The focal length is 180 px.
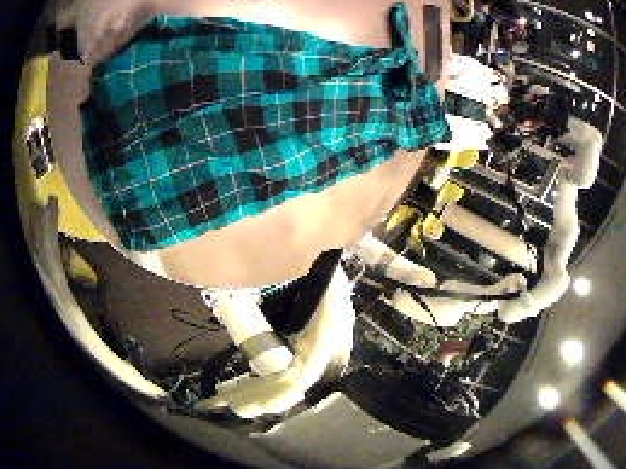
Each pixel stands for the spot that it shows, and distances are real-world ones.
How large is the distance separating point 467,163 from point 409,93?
3344 mm

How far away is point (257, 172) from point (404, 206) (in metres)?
3.09

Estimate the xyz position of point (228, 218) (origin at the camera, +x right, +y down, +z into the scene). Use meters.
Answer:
(-0.100, -0.012, 0.217)

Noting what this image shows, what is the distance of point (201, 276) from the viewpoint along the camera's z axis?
0.29 m

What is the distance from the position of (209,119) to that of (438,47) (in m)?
0.58

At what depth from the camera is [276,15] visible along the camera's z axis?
93 mm

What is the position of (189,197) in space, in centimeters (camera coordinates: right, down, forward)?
(-12.1, -2.5, 16.5)

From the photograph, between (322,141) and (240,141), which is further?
(322,141)

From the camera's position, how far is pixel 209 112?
0.12m

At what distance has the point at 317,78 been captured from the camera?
0.465ft

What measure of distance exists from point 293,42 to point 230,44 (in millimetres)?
68

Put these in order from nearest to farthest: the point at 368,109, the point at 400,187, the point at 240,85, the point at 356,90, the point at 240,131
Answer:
1. the point at 240,85
2. the point at 240,131
3. the point at 356,90
4. the point at 368,109
5. the point at 400,187

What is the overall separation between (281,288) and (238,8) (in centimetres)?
63.1

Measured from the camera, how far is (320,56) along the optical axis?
13.6 centimetres

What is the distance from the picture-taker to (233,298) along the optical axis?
434 mm

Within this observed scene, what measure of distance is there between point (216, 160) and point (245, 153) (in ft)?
0.14

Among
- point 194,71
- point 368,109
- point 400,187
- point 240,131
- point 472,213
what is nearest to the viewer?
point 194,71

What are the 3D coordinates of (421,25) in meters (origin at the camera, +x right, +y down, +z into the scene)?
(0.228, -0.418, 0.161)

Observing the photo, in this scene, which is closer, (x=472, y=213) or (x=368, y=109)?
(x=368, y=109)

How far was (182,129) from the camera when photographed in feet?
0.35

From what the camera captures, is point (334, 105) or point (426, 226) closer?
point (334, 105)

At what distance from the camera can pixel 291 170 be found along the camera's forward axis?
0.19 meters

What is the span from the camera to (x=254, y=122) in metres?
0.15
